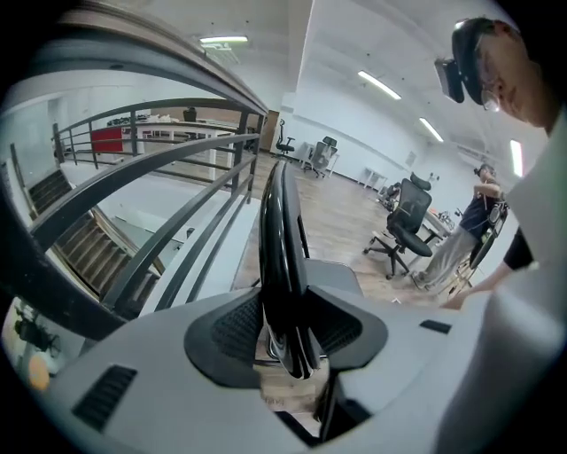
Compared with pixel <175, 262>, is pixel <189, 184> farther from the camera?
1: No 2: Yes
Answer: 2: Yes
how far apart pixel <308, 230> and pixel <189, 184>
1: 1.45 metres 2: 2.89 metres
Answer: 1: 1.45 metres
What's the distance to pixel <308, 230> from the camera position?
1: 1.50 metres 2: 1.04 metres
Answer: 1: 1.50 metres
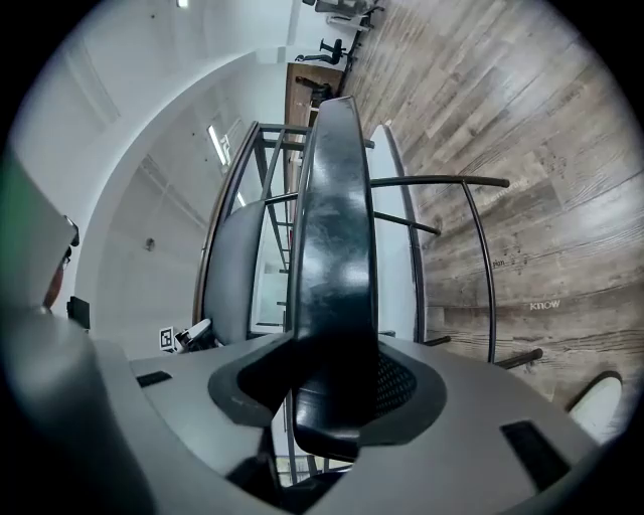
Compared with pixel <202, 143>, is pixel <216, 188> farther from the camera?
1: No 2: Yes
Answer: 2: Yes
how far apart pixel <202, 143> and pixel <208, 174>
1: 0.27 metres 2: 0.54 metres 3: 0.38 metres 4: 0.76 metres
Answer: 4: 0.76 metres
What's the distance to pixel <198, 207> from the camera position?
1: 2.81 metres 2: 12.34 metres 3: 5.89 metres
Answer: 1: 2.81 metres
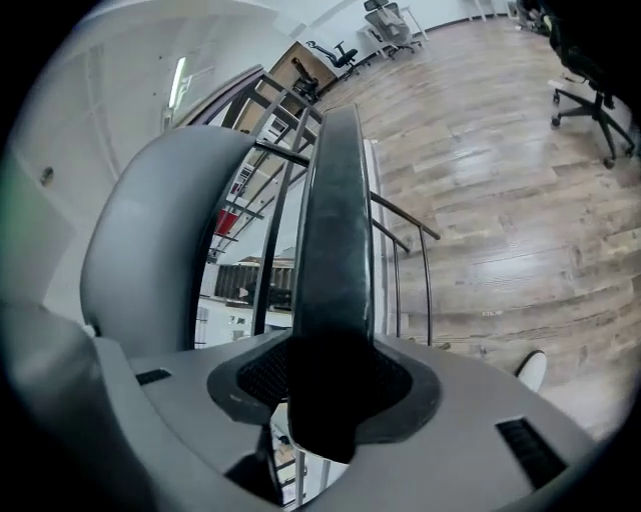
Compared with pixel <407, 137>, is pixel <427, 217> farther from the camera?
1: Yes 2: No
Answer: 2: No
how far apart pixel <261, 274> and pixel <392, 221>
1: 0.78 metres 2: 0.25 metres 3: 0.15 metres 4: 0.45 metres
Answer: 1: 0.78 metres
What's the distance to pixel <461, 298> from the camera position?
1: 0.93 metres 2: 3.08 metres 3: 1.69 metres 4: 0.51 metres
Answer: 4: 0.51 metres
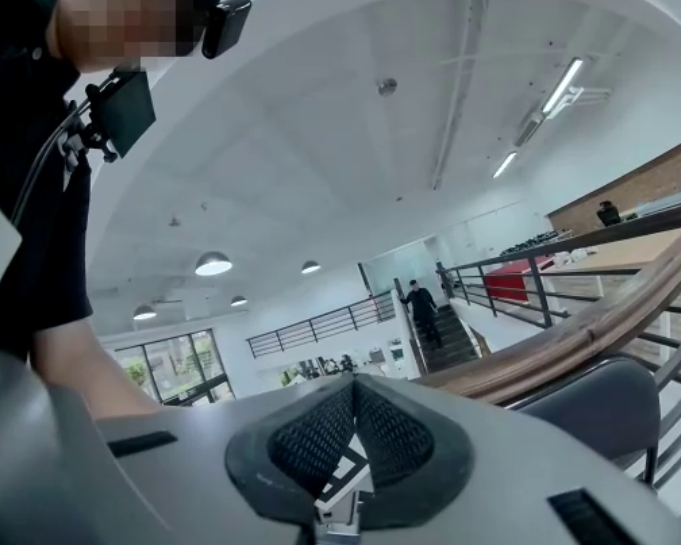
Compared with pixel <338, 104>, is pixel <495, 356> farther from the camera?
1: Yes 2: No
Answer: 2: No
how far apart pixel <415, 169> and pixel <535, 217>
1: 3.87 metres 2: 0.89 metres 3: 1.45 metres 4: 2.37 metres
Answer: 1: 3.87 metres
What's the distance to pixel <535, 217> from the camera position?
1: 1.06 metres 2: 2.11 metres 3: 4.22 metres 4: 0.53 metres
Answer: 3: 4.22 metres
